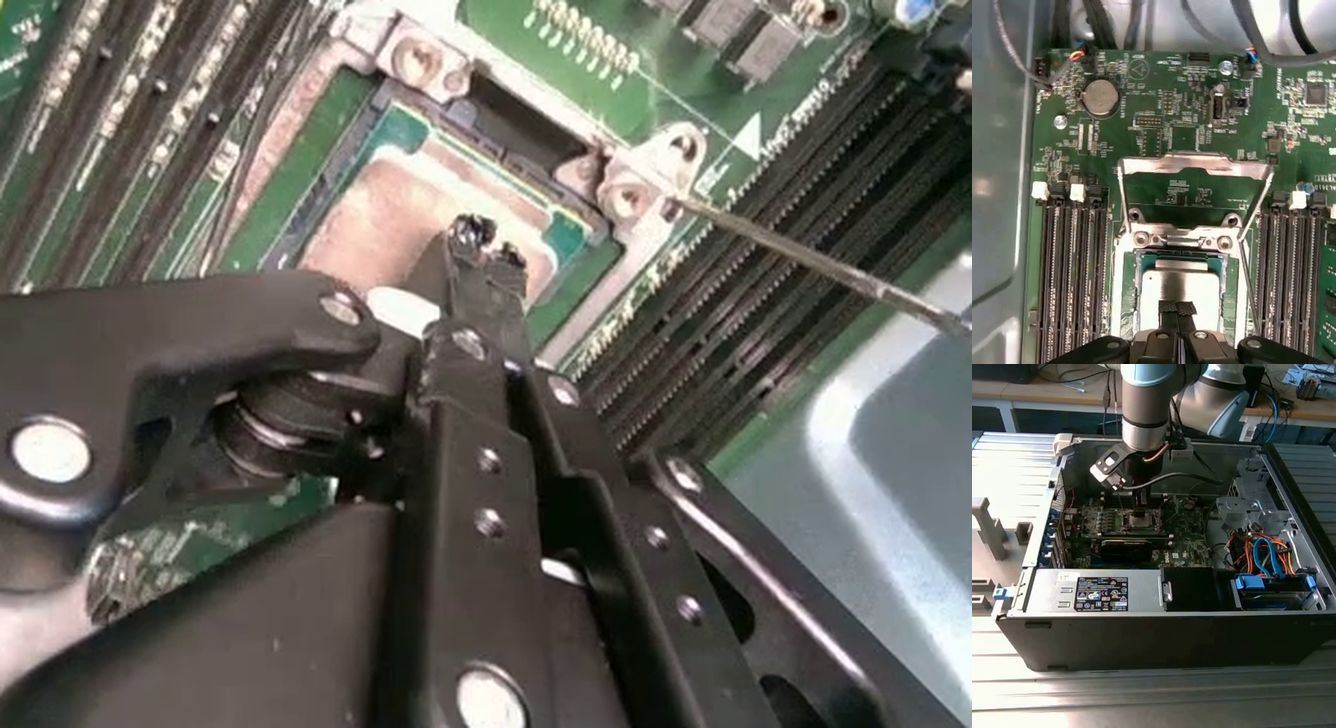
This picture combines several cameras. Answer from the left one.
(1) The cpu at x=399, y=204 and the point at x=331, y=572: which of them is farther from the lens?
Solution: the cpu at x=399, y=204
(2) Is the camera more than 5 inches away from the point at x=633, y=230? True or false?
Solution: true
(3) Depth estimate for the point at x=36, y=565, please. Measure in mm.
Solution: 63 millimeters
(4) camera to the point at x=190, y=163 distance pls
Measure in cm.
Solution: 15 centimeters
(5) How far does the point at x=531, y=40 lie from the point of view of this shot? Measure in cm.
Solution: 15 centimeters
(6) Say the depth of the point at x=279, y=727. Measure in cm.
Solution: 6 centimeters
